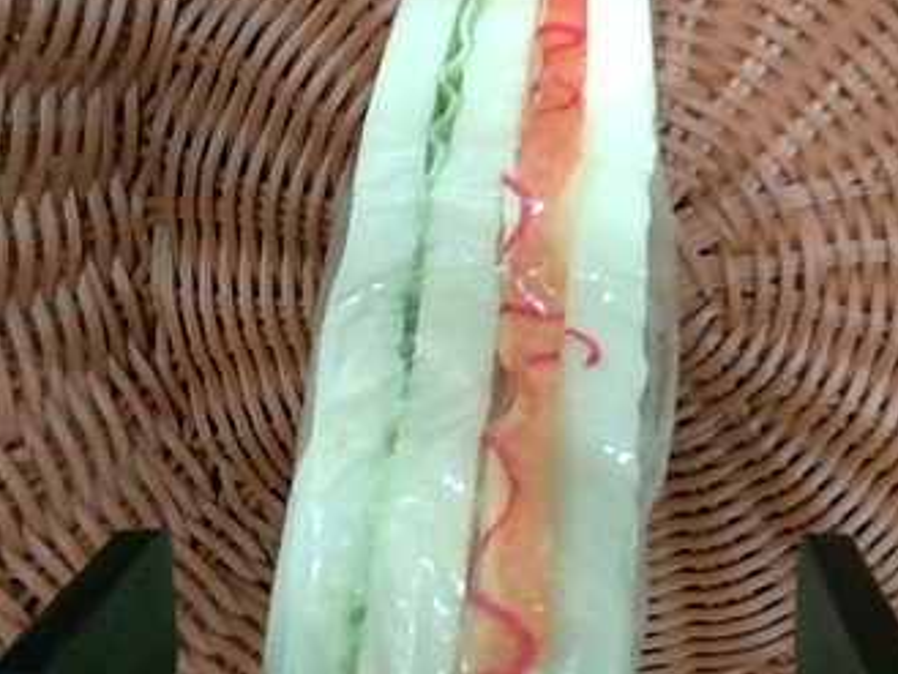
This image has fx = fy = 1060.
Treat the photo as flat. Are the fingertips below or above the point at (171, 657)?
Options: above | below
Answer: above
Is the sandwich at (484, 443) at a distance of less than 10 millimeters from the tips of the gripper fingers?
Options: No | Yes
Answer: No
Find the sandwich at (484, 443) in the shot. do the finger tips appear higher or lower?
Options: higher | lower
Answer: lower
